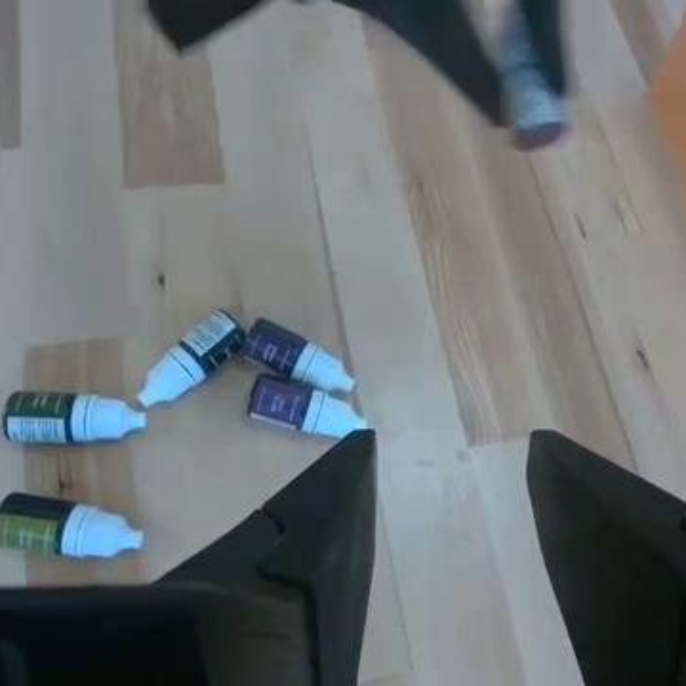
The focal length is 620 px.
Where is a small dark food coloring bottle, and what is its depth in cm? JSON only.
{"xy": [281, 349], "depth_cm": 25.5}
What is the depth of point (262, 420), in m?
0.25
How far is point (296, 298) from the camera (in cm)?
28.4
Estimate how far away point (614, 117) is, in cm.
37.0
